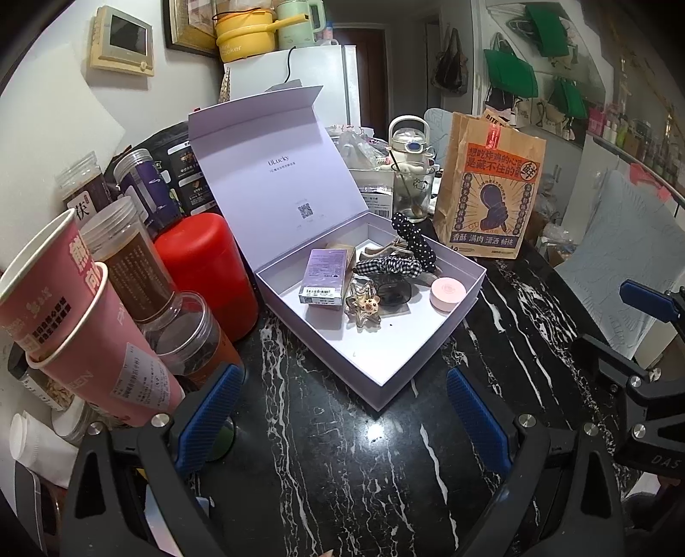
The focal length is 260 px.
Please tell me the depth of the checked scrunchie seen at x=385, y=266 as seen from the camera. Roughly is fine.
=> 35cm or so.
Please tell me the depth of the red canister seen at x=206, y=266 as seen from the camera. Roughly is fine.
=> 25cm or so.
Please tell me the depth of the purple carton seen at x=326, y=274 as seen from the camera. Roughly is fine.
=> 33cm or so.
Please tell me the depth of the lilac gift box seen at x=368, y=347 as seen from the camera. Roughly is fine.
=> 31cm or so.
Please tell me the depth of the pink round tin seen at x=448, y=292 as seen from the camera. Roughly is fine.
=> 33cm or so.
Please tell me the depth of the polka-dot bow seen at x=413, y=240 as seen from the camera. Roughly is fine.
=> 34cm or so.
